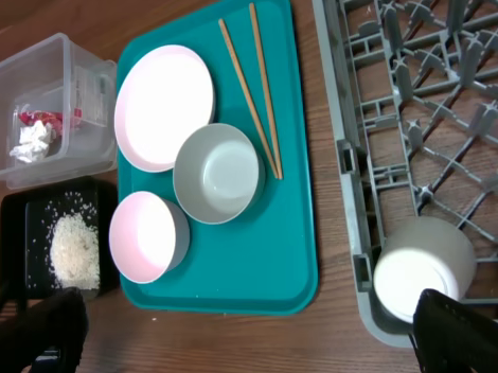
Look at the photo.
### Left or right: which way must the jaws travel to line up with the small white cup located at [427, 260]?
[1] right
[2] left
[1] right

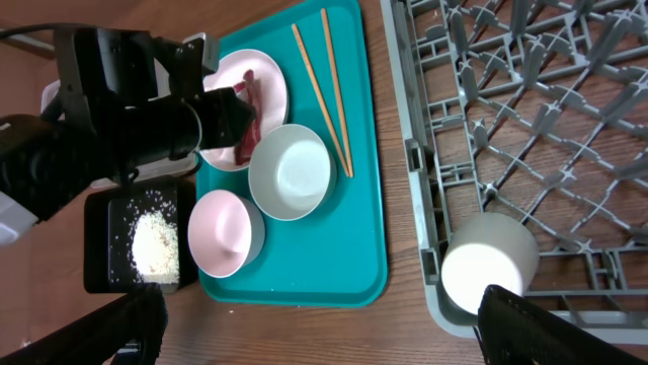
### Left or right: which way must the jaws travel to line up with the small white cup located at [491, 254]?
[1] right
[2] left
[1] right

